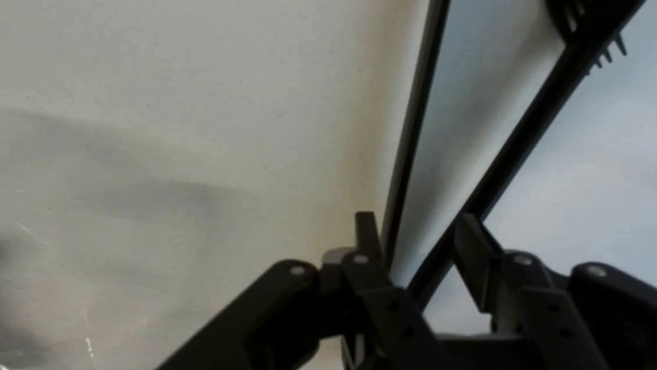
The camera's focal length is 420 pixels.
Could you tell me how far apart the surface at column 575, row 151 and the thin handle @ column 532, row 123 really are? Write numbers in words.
Three centimetres.
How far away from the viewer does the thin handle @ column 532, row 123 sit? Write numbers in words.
Eighteen centimetres.
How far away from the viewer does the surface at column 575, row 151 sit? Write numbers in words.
Nineteen centimetres.
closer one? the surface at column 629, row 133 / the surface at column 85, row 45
The surface at column 85, row 45.
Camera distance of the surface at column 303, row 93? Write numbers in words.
Seventeen centimetres.
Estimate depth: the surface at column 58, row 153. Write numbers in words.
Seventeen centimetres.
